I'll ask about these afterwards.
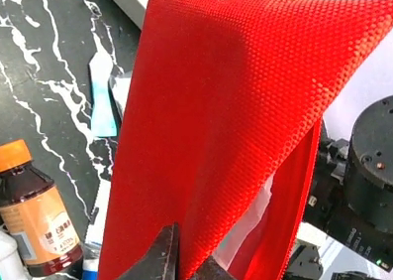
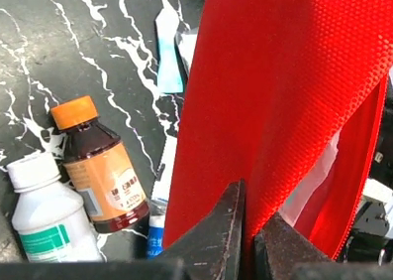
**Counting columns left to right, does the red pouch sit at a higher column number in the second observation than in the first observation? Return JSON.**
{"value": "yes"}

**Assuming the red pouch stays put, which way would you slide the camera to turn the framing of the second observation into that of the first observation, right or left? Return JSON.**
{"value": "right"}

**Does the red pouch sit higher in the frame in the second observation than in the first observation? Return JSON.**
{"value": "yes"}

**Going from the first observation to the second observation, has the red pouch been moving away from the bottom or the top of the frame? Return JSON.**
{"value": "the bottom"}

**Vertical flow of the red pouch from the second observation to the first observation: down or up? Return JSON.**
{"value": "down"}

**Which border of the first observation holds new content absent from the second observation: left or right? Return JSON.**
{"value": "right"}

